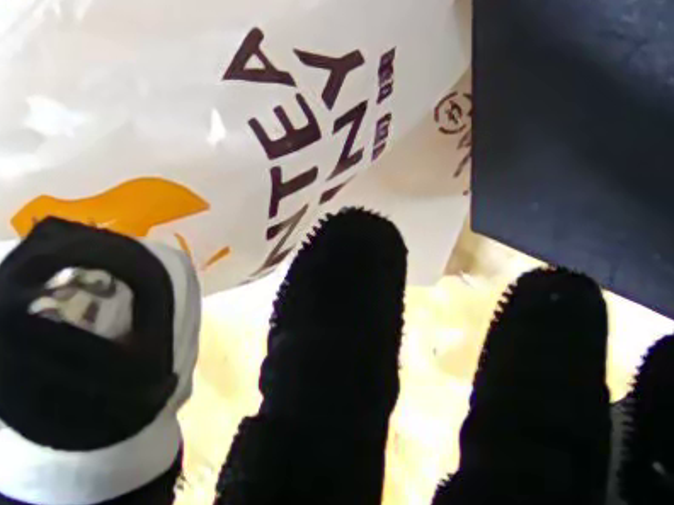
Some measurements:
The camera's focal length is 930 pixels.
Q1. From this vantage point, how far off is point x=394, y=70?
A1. Roughly 18.4 cm.

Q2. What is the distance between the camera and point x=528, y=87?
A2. Roughly 19.2 cm.

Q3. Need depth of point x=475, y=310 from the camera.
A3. Roughly 27.1 cm.

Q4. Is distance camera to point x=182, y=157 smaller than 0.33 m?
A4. Yes.

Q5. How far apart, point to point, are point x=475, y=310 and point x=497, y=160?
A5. Roughly 7.5 cm.

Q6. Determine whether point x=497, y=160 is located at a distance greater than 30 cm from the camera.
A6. No.

